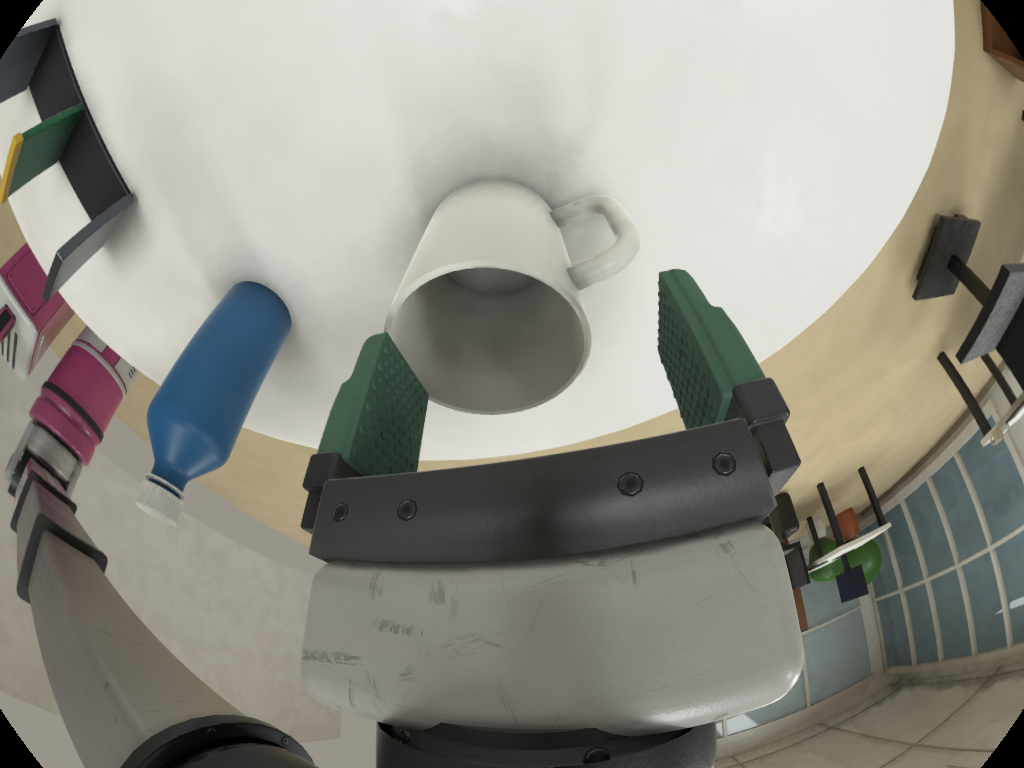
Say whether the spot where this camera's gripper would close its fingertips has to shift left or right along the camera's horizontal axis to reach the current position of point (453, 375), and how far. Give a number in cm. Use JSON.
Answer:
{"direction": "left", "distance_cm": 3.8}

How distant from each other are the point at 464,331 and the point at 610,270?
10.8cm

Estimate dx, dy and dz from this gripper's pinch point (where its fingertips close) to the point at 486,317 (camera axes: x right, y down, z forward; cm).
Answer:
(-2.3, -2.8, 10.6)

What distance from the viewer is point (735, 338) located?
0.266 feet

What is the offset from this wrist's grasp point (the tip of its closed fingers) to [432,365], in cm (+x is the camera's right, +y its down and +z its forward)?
(-4.8, 0.6, 6.0)

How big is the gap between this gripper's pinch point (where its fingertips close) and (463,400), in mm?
71

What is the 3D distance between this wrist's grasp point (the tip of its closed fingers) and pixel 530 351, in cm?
7.7

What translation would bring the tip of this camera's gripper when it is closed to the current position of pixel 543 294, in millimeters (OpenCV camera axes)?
(14, -41, 98)

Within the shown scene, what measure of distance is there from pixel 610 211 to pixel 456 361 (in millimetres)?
115

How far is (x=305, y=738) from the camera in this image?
3434 mm

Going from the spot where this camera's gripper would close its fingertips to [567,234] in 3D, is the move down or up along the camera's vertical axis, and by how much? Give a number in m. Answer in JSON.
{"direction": "up", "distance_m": 0.081}

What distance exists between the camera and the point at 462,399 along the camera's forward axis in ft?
0.621

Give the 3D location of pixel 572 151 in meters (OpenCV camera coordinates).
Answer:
(0.035, -0.134, 0.180)

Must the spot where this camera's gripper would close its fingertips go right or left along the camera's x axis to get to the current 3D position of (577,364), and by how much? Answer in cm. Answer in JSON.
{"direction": "right", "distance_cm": 2.4}

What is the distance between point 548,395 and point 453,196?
125mm

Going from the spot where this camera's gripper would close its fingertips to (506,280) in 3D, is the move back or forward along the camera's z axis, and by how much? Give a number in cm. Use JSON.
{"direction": "forward", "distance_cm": 11.7}

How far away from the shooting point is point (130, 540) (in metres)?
2.361

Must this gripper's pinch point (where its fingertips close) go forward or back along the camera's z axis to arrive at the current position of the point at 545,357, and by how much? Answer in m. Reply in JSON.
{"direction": "forward", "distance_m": 0.066}

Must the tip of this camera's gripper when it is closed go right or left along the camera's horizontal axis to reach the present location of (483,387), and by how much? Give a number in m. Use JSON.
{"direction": "left", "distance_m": 0.021}

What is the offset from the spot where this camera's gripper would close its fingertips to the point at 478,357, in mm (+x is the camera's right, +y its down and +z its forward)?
(-25, 0, 81)
